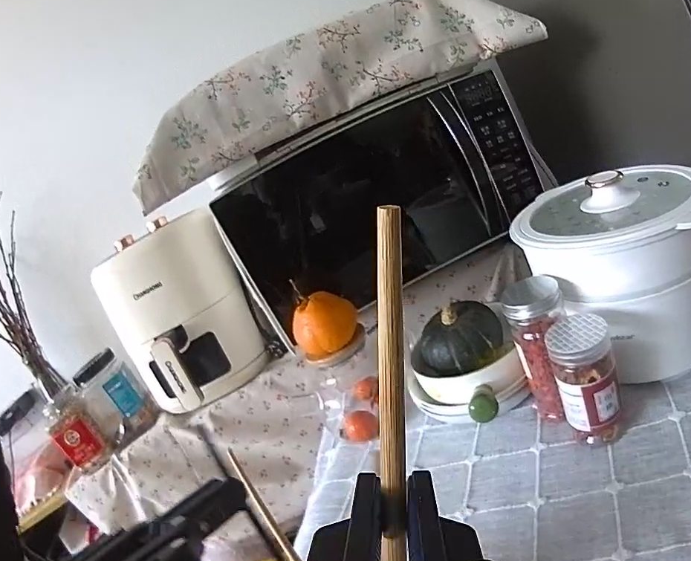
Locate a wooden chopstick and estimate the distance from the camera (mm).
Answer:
(389,352), 124 mm

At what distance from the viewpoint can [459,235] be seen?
656 millimetres

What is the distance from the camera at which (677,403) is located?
13.61 inches

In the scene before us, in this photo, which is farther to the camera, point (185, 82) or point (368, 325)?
point (185, 82)

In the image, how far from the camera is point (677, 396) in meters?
0.35

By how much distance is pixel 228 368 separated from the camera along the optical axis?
703 millimetres

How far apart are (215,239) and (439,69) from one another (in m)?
0.43

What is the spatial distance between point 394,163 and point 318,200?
0.12 meters

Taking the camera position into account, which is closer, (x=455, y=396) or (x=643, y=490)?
(x=643, y=490)

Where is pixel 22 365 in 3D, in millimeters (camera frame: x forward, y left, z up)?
(899, 791, -157)

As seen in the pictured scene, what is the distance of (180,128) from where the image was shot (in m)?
0.54

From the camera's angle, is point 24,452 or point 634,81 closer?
point 634,81

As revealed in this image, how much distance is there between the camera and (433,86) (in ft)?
1.95

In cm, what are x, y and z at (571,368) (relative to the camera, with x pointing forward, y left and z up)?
(34.5, -18.8, -6.9)

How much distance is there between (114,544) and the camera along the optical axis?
0.623 ft

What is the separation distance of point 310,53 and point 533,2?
424 millimetres

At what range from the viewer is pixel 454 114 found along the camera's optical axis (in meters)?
0.60

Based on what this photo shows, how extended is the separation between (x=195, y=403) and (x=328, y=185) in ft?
1.20
